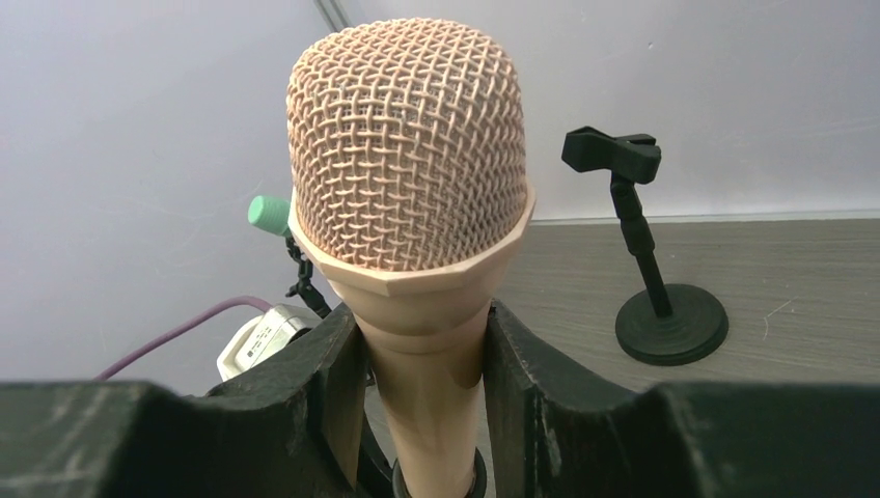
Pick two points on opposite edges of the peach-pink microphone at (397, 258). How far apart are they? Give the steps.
Actual size ≈ 4.1 cm
Edges: (312, 261), (511, 256)
Size in pixels = √((511 − 312)² + (261 − 256)²) = 199 px
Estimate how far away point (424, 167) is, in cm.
8.1
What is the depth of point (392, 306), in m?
0.095
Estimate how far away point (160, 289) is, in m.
0.641
